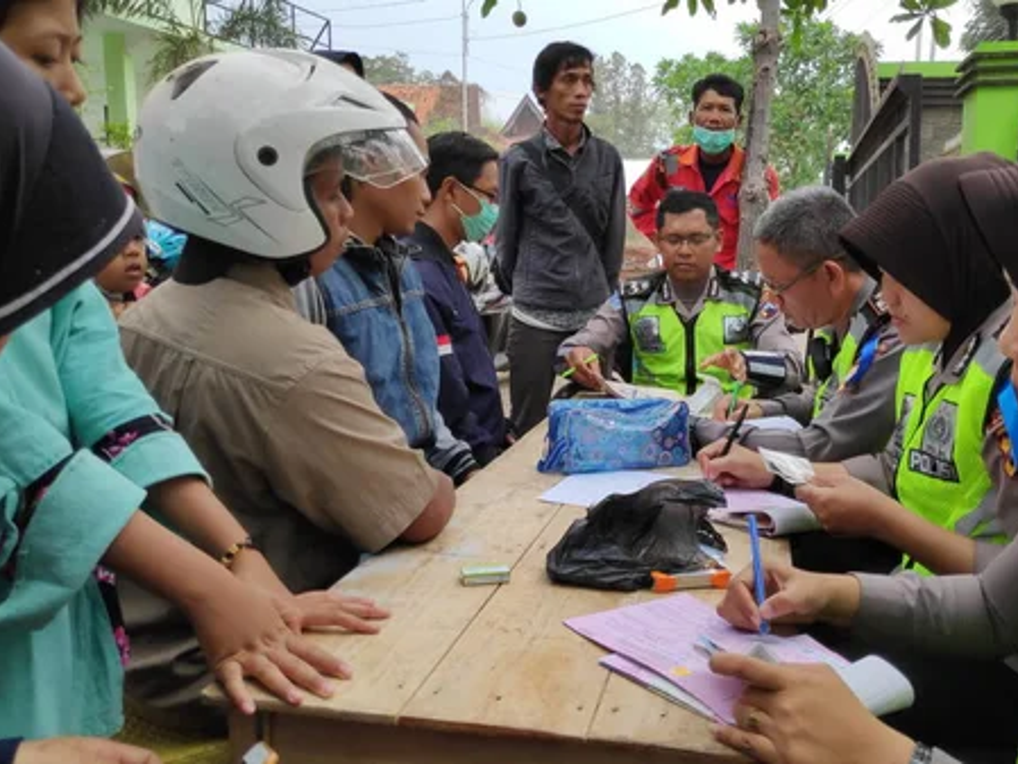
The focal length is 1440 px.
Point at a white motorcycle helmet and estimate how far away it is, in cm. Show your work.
Pixel: (261, 148)
Edge pixels: (137, 164), (404, 128)
Apparent span = √((404 − 137)² + (164 − 128)²) = 269 px
Physical span ≈ 29.1 cm
Depth = focal length × physical span ÷ apparent span = 1440 × 29.1 ÷ 269 = 155.8 cm
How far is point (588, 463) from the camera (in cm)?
196.9
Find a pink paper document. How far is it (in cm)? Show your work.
Pixel: (685, 663)
Edge pixels: (567, 622), (908, 690)
Apparent span = √((908 − 567)² + (690 − 622)²) = 348 px
Physical span ≈ 32.5 cm
Depth = focal length × physical span ÷ apparent span = 1440 × 32.5 ÷ 348 = 134.5 cm
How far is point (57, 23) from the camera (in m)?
1.313
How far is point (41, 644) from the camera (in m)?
1.209
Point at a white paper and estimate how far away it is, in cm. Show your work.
Pixel: (599, 486)
Edge pixels: (540, 497), (672, 477)
Apparent span = √((672 − 540)² + (497 − 477)²) = 134 px
Physical span ≈ 17.3 cm
Depth = focal length × physical span ÷ apparent span = 1440 × 17.3 ÷ 134 = 185.9 cm
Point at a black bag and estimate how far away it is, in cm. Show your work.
Pixel: (640, 538)
Edge pixels: (549, 570), (724, 502)
Apparent span = √((724 − 549)² + (570 − 502)²) = 188 px
Physical span ≈ 20.3 cm
Depth = focal length × physical span ÷ apparent span = 1440 × 20.3 ÷ 188 = 155.5 cm
